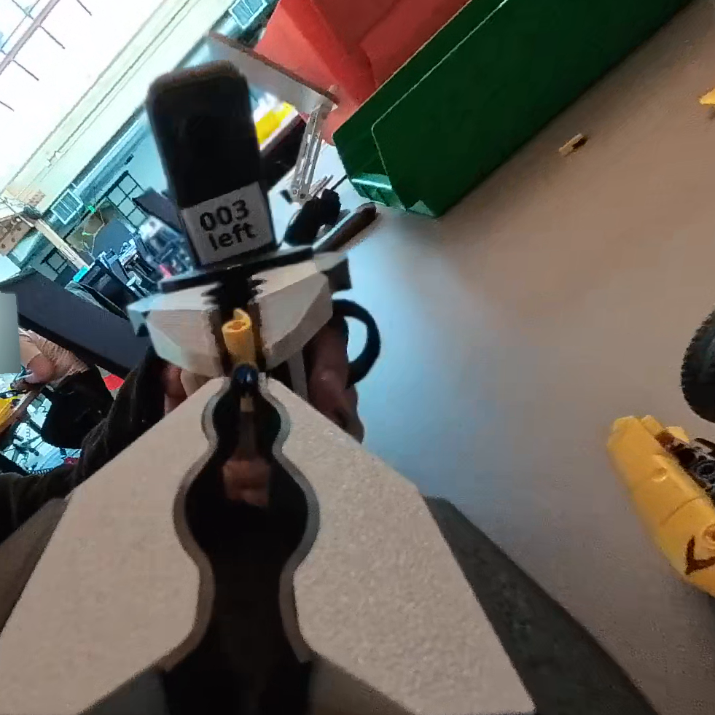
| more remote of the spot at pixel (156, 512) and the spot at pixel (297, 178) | the spot at pixel (297, 178) |
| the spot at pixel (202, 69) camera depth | 25.3 cm |
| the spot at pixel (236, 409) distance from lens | 12.6 cm |
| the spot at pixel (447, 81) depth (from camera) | 53.6 cm |
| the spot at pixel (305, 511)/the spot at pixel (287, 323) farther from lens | the spot at pixel (287, 323) |
